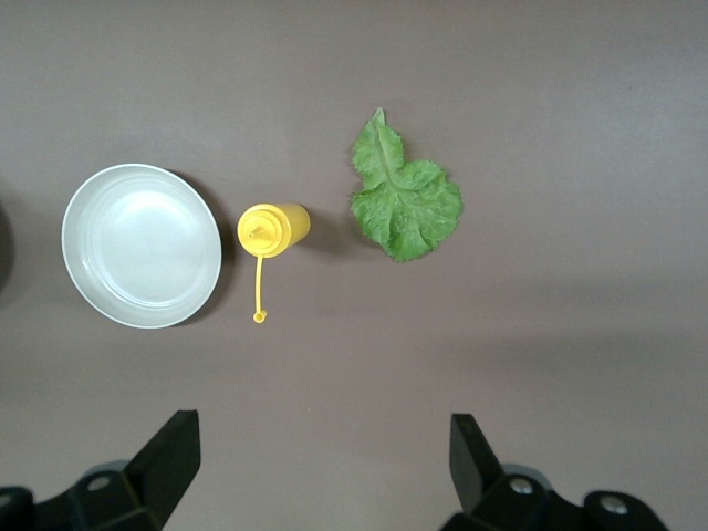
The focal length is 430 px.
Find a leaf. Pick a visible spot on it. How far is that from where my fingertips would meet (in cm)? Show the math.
Where the fingertips would meet: pixel (328, 423), depth: about 16.4 cm
Leaf: pixel (406, 207), depth: about 49.1 cm
Ahead = object depth - fingertip depth = 49.1 - 16.4 = 32.7 cm
Right of the fingertips: about 6.8 cm
Down from the fingertips: about -12.8 cm
Total distance = sqrt(ahead^2 + right^2 + down^2) = sqrt(32.7^2 + 6.8^2 + (-12.8)^2) = 35.8 cm
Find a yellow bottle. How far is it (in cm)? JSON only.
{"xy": [269, 227], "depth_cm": 36.3}
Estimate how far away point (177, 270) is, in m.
0.528
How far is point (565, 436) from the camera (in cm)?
53.5
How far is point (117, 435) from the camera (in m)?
0.583
